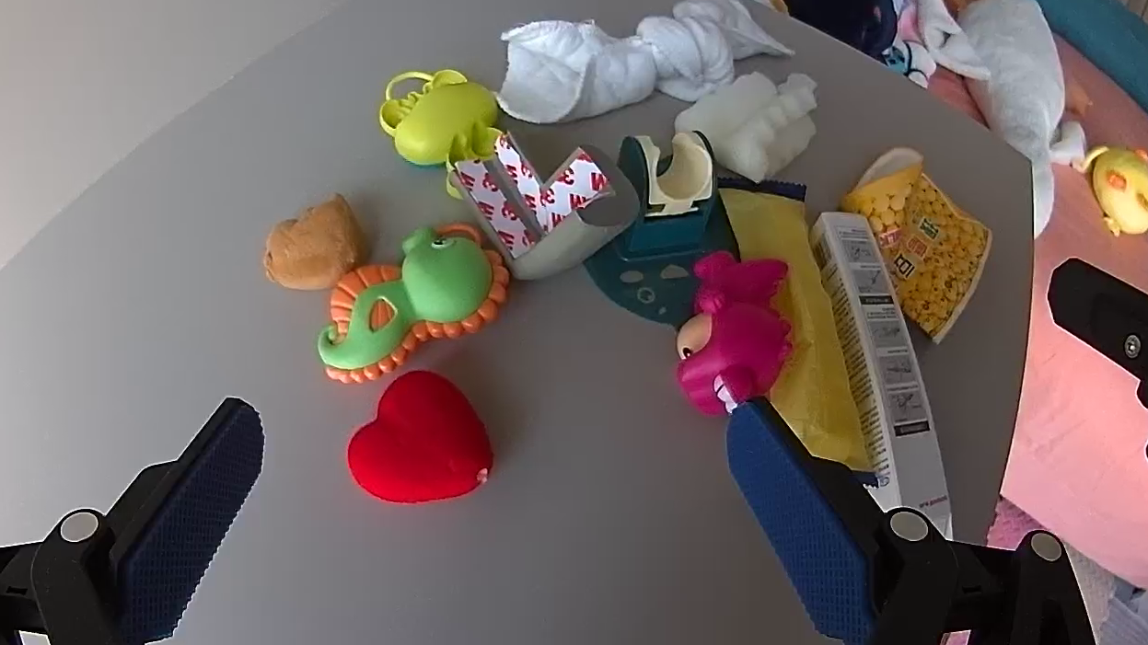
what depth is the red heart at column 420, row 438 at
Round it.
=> Its depth is about 7in.
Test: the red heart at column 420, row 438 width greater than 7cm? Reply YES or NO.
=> NO
